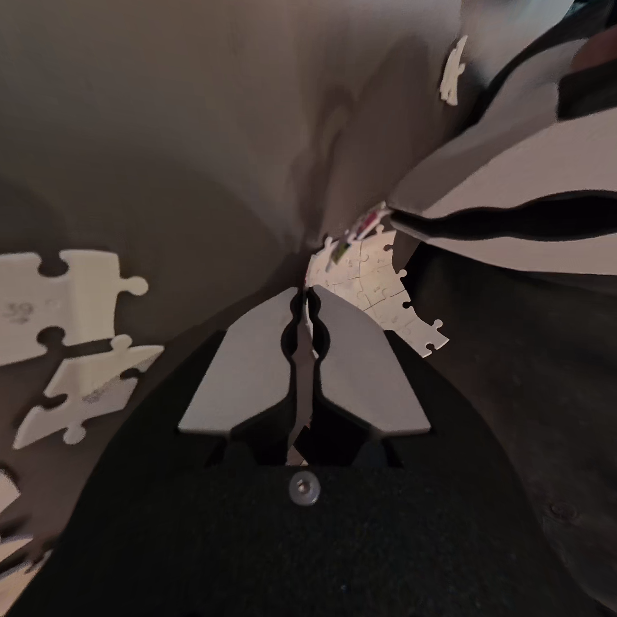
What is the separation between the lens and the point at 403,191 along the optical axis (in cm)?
10.2

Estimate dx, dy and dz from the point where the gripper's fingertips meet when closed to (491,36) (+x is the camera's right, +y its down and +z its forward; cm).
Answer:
(14.9, -21.0, 6.6)

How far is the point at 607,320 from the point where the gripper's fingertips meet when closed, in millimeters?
280

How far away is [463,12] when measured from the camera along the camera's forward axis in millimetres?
159

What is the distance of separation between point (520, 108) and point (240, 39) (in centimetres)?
7.9

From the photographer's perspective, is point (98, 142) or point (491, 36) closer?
point (98, 142)

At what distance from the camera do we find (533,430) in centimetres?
24.6

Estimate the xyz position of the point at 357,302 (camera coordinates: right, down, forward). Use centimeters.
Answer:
(3.6, -0.4, 19.1)

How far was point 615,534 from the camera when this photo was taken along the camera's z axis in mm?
204

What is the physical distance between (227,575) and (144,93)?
0.100m

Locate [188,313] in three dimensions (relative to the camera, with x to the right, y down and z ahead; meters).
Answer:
(-0.048, 0.002, 0.102)

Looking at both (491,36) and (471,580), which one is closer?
(471,580)

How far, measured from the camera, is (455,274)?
32.0 centimetres

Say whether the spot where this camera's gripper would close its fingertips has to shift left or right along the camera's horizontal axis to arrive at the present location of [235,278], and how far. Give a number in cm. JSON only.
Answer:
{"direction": "left", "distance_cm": 3.1}

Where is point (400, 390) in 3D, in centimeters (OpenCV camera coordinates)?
(2.6, 2.3, 7.3)

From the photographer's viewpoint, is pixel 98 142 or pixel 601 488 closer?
pixel 98 142

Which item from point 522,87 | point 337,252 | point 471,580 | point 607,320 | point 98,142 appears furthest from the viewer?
point 607,320

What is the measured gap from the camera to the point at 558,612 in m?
0.038

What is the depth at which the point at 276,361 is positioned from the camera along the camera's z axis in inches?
3.24

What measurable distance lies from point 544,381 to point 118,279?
339 millimetres

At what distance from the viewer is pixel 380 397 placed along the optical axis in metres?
0.071

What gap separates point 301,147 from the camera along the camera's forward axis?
109 mm

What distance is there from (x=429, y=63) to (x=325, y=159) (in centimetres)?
10.5

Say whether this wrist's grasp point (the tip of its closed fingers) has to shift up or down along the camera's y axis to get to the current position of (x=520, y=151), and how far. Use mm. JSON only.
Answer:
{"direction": "up", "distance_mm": 32}

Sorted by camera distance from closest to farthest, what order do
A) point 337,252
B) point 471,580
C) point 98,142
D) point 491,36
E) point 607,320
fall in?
point 471,580
point 98,142
point 337,252
point 491,36
point 607,320

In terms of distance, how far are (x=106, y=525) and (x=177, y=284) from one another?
0.221 ft

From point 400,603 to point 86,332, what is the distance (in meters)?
0.092
